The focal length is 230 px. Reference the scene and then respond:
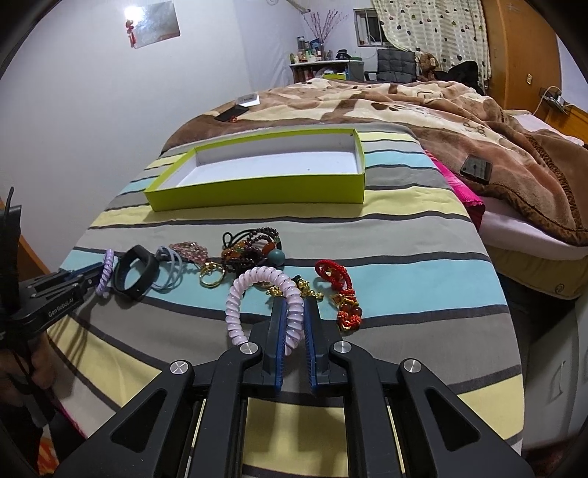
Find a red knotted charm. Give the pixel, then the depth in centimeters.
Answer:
(339,283), 15.3 centimeters

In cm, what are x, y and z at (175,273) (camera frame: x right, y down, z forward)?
(-10.7, 2.5, 18.7)

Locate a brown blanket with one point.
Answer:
(495, 146)

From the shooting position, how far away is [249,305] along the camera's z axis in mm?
155

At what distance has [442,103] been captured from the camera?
0.698 metres

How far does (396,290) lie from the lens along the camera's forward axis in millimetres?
143

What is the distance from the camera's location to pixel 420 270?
0.149 meters

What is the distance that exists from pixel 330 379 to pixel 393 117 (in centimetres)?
79.6

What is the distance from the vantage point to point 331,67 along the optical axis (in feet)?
6.297

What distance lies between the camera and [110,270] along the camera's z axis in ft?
0.568

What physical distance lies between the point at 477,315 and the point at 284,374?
136 mm

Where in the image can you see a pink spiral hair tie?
(256,277)

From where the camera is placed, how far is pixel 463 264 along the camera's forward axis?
0.472 ft

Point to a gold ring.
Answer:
[211, 277]

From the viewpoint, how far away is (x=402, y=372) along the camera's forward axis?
6.2 centimetres

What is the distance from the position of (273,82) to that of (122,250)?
2.450 m

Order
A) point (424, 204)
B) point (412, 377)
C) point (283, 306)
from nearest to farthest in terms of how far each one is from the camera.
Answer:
point (412, 377)
point (283, 306)
point (424, 204)

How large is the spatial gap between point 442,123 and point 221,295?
0.808 meters

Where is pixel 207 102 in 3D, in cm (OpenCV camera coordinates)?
(-69.5, -118.5, 148.0)

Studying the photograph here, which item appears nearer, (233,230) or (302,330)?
(302,330)

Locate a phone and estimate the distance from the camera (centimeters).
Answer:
(477, 167), 38.4 centimeters
